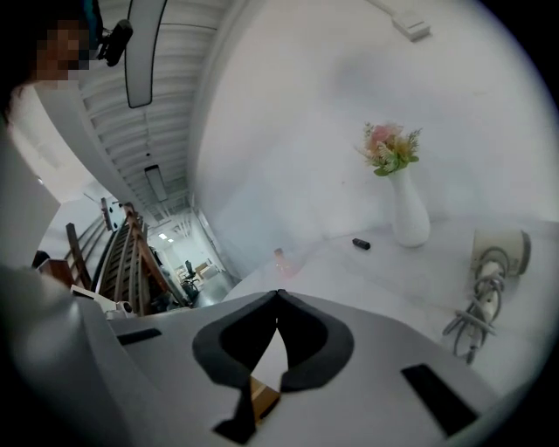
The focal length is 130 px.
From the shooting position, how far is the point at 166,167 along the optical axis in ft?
5.830

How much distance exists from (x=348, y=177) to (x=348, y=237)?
0.239 m

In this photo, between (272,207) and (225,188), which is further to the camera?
(225,188)

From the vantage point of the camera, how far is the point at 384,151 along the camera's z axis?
0.218 m

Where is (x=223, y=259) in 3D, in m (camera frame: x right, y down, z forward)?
(-1.310, 0.810, 2.964)

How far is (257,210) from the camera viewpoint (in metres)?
0.992

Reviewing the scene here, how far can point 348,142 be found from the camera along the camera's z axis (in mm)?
392

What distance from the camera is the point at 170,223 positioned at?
3.374m

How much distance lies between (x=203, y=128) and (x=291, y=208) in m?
1.235

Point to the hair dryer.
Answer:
(504, 254)

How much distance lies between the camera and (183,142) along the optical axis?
1549 millimetres

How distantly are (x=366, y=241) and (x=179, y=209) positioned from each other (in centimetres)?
427.6

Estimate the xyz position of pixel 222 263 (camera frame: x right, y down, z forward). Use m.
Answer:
(-1.506, 1.011, 3.338)

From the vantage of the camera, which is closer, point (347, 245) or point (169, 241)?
point (347, 245)

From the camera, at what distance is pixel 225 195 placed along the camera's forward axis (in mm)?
1294

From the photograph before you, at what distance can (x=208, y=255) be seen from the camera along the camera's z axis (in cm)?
392.3

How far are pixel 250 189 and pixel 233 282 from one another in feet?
8.175

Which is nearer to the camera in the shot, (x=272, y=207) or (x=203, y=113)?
(x=272, y=207)
